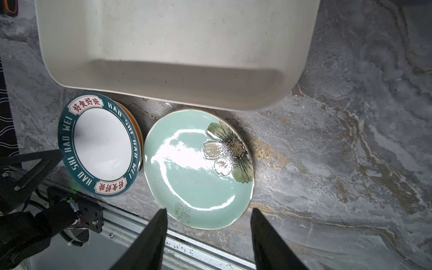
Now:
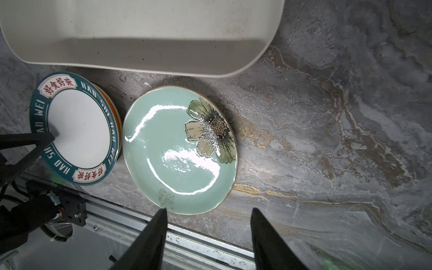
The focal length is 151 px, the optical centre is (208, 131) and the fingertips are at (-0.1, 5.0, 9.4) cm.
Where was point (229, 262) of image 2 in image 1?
out of view
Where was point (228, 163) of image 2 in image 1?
[245, 183]
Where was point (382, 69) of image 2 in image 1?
[397, 103]
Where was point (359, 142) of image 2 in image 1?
[374, 170]
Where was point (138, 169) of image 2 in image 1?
[156, 182]
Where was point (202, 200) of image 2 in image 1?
[218, 216]
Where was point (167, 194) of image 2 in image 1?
[183, 208]
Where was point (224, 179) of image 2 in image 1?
[241, 198]
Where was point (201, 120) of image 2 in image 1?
[219, 141]
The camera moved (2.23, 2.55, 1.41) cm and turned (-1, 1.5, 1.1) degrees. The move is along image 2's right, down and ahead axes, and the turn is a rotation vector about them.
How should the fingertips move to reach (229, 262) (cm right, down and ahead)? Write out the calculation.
Same point in image 1: out of view, so can't triangulate
Estimated depth: about 27.4 cm
Right of the camera: about 3.8 cm
Down from the camera: about 22.2 cm
Offset = (right, down, depth) - fingertips = (3.8, 22.2, 27.4) - (-0.1, 5.0, 9.4) = (3.9, 17.2, 18.0) cm
If I closed now, would that point be between the fingertips? no
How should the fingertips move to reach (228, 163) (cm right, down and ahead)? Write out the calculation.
Same point in image 1: (245, 183)
Lens distortion: small, but non-square pixels can throw off triangulation
Estimated depth: about 22.0 cm
Right of the camera: about 2.9 cm
Down from the camera: about 4.4 cm
Offset = (right, down, depth) - fingertips = (2.9, 4.4, 22.0) - (-0.1, 5.0, 9.4) = (3.0, -0.6, 12.6) cm
If I closed now, would that point be between the fingertips? no
